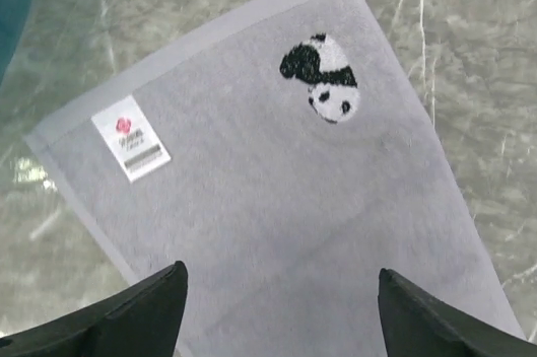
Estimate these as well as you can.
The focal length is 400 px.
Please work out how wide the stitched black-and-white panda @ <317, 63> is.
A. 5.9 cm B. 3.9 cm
B.
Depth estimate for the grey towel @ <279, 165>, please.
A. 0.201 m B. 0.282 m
B.
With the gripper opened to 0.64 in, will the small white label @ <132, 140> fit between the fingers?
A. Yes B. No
B.
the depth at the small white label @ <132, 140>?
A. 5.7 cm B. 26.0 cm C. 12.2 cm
B.
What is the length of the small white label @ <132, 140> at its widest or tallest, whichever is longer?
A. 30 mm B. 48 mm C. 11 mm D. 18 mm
B.
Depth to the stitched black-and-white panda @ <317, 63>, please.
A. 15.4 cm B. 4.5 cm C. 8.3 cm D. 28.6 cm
D.
